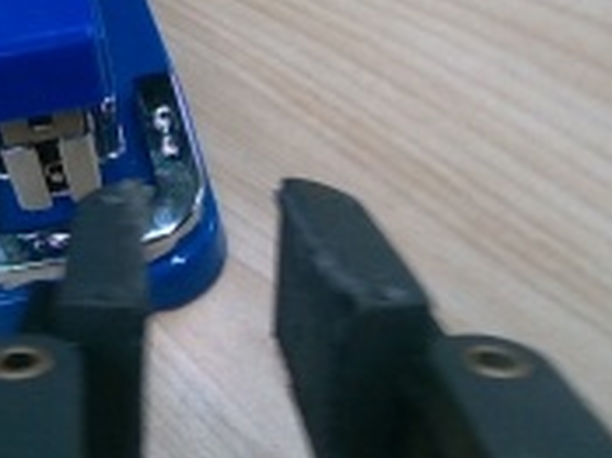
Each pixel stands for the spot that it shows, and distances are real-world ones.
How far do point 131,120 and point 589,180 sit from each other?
95 millimetres

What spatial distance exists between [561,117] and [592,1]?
46 mm

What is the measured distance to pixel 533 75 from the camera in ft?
0.622

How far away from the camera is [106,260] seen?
0.076m

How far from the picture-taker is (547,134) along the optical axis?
0.177 meters

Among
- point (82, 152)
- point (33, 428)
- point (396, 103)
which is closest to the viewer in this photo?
point (33, 428)

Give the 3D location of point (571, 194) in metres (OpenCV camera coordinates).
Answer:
(0.052, -0.007, 0.167)

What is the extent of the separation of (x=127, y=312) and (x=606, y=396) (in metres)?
0.098

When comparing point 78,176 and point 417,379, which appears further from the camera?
point 78,176

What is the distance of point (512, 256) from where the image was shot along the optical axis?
156 millimetres

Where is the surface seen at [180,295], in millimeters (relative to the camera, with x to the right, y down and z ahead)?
(-24, 12, 141)

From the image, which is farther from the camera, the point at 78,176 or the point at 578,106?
the point at 578,106

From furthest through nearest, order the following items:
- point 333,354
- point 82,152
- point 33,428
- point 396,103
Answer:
point 396,103 → point 82,152 → point 333,354 → point 33,428

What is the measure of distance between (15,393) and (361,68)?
143 millimetres

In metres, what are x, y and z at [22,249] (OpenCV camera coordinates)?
(-0.050, 0.004, 0.129)

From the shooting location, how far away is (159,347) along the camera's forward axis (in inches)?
5.41

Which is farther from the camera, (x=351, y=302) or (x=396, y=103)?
(x=396, y=103)

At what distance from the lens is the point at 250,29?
19.6 cm

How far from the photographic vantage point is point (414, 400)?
0.075 meters

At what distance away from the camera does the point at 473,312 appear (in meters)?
0.148

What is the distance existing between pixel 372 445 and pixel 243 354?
0.062 m

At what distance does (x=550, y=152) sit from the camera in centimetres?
17.4

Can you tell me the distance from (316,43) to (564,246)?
76mm
